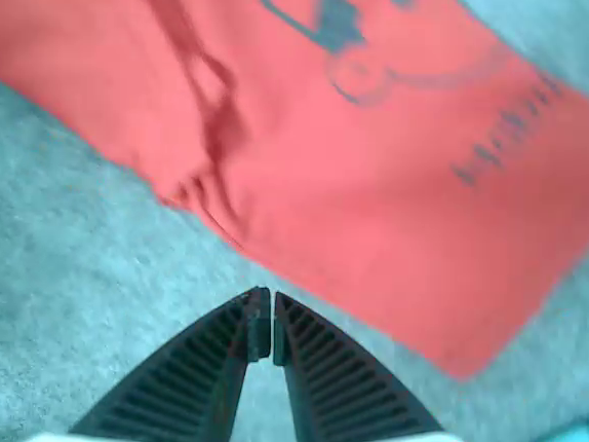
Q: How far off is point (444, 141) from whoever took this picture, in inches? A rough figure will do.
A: 9 inches
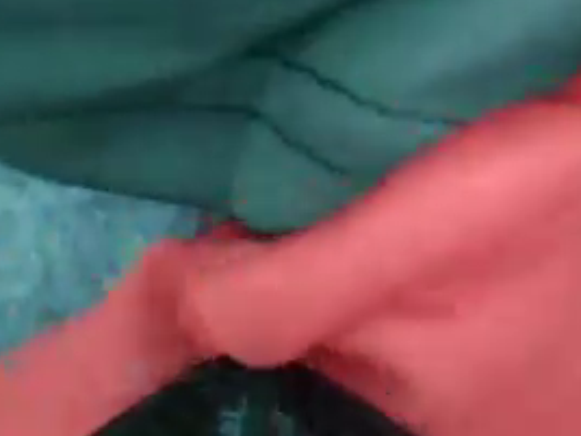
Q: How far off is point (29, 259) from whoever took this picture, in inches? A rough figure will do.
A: 5 inches
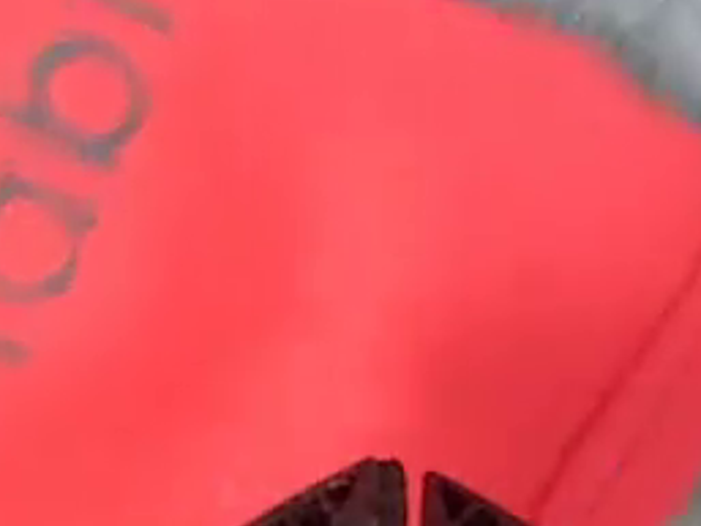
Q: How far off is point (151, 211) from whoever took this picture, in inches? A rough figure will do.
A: 6 inches
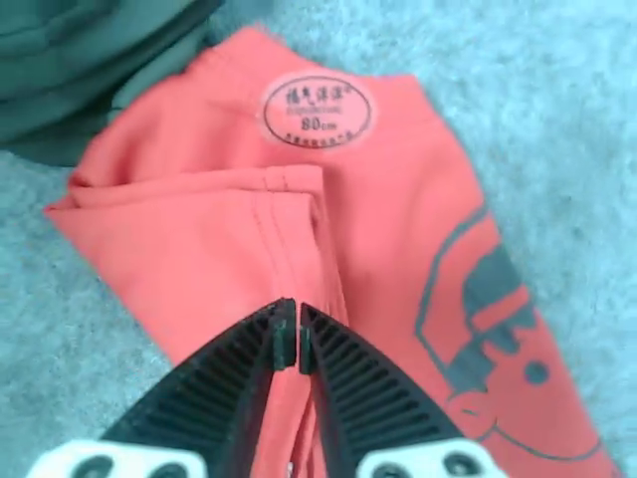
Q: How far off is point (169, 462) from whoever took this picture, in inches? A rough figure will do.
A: 3 inches
